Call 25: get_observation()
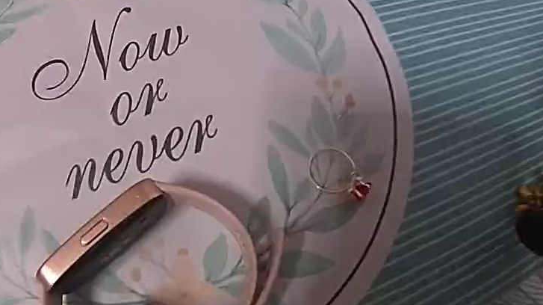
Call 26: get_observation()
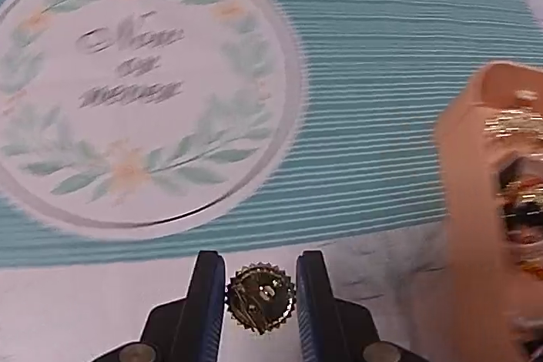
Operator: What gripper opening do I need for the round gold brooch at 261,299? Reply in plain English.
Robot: 2cm
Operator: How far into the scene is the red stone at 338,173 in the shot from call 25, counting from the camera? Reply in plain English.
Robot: Maybe 15cm.
